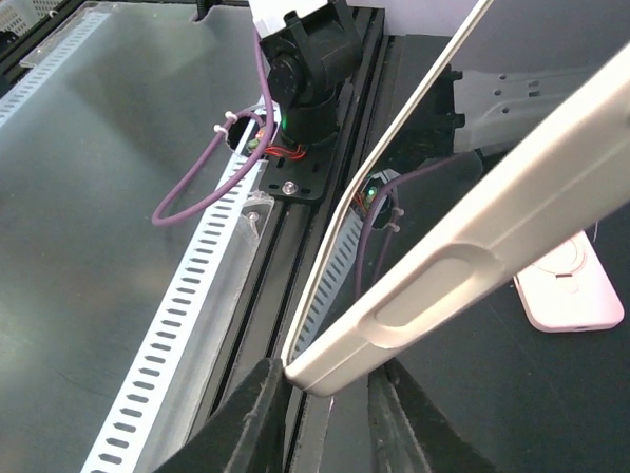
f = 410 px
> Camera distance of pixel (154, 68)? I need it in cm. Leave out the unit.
60
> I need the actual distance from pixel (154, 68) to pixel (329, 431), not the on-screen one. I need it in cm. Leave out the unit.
55
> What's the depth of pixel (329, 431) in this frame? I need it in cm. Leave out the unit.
31
